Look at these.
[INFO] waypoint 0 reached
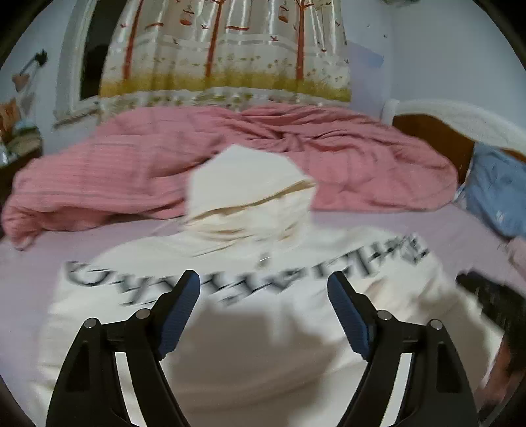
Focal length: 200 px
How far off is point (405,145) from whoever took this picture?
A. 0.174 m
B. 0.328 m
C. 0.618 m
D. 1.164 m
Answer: C
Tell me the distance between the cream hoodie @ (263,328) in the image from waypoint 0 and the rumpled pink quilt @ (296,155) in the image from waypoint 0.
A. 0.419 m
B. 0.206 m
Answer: A
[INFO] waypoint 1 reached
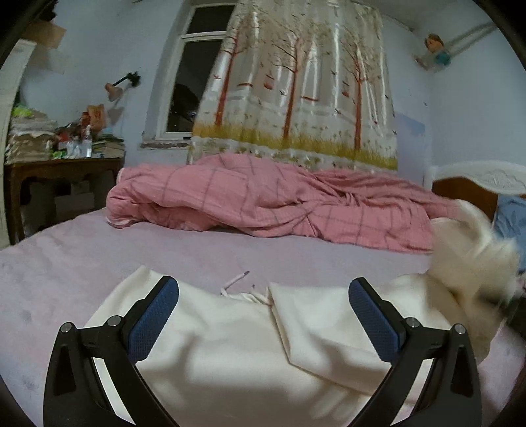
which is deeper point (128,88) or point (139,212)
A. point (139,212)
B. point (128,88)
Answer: B
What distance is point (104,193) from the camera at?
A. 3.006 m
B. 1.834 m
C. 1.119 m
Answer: C
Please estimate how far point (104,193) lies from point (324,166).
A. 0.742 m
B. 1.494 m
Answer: B
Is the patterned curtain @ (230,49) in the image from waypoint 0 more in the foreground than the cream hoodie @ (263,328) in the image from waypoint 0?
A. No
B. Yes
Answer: A
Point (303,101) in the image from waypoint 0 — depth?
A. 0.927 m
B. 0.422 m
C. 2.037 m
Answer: A
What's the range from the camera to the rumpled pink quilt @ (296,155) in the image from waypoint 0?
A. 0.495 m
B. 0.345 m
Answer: A
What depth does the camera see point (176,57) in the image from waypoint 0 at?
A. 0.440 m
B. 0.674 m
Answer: B
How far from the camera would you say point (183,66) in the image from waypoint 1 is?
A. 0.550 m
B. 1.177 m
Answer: B
